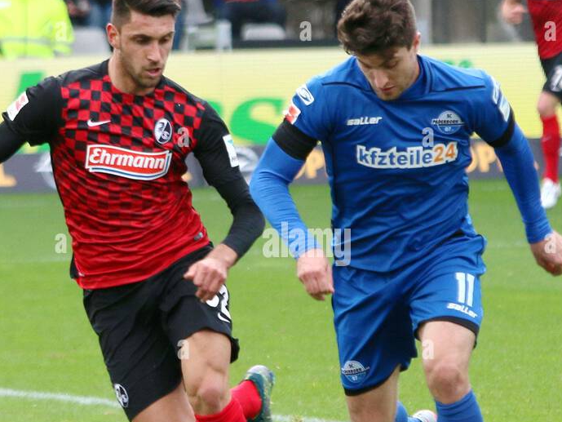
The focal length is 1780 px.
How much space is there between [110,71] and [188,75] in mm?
11188

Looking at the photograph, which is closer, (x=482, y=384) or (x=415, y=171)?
(x=415, y=171)

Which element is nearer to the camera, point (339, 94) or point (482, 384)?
point (339, 94)

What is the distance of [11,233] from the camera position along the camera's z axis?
1498cm

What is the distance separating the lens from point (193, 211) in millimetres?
6487

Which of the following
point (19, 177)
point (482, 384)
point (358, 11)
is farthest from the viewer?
point (19, 177)

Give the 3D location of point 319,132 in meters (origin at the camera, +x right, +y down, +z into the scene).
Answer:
(0.13, -0.27, 6.06)

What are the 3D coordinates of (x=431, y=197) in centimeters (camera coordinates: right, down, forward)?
(52, -4, 609)

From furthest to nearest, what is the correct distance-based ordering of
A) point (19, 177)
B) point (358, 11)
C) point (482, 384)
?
point (19, 177)
point (482, 384)
point (358, 11)

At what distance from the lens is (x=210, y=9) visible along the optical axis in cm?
2246

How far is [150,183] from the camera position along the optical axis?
622 cm

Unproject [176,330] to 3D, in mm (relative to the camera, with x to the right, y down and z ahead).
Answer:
(-358, 411, 6108)

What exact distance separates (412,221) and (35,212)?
1046cm

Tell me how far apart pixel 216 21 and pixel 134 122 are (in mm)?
14154

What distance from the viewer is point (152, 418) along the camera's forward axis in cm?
627

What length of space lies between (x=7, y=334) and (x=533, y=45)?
344 inches

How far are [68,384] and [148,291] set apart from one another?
3.19 meters

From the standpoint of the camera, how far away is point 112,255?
627 cm

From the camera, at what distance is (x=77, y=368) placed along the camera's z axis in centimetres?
973

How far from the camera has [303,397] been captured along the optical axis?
28.8 ft

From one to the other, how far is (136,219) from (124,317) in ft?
1.16

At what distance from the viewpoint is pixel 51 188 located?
1743 centimetres

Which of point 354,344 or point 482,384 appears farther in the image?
point 482,384
